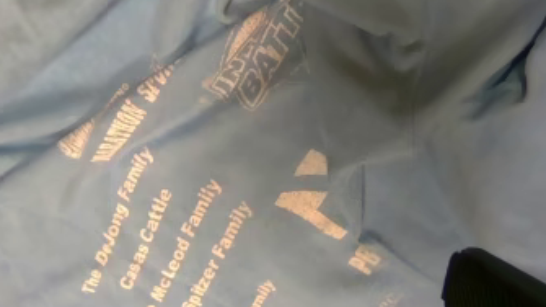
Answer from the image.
[request] how far forward must the claw go to be level with the T-shirt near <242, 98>
(Unit: centimetres)
[reply] 17 cm
[request] The T-shirt: left or right of the hand?
[reply] right
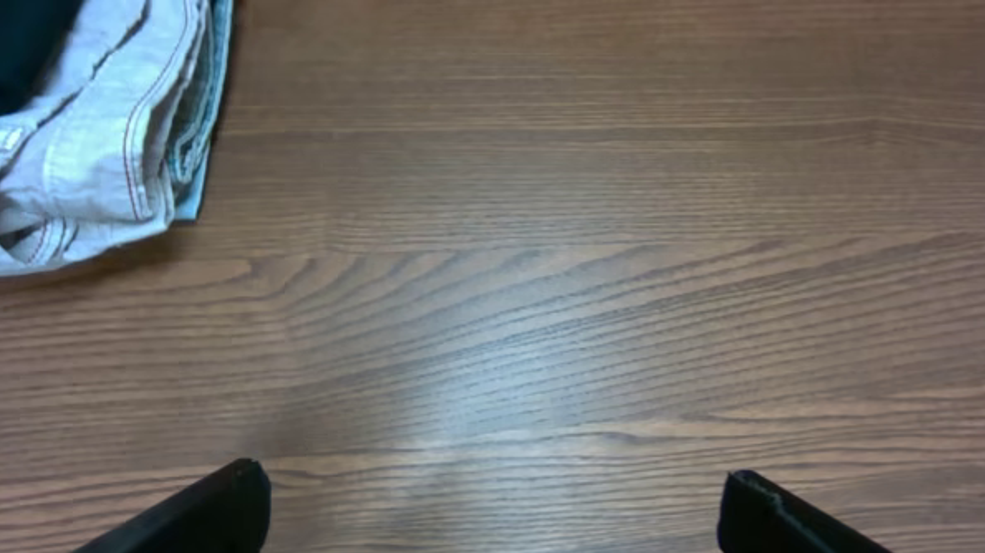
[request] how far forward must the claw go to be level with the black garment near <17, 27>
(Unit: centimetres)
[reply] 20 cm
[request] The black garment near <17, 27>: left or right of the hand?
[reply] left
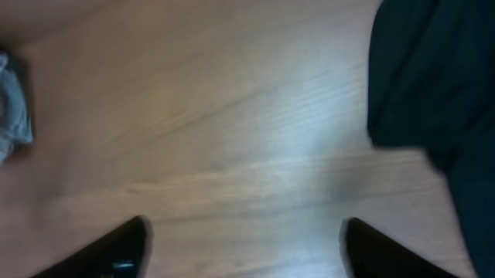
[request] how far forward must the claw go to be level with the black garment near <431, 92>
(Unit: centimetres)
[reply] 25 cm
[request] The black garment near <431, 92>: left or right of the hand?
[reply] right
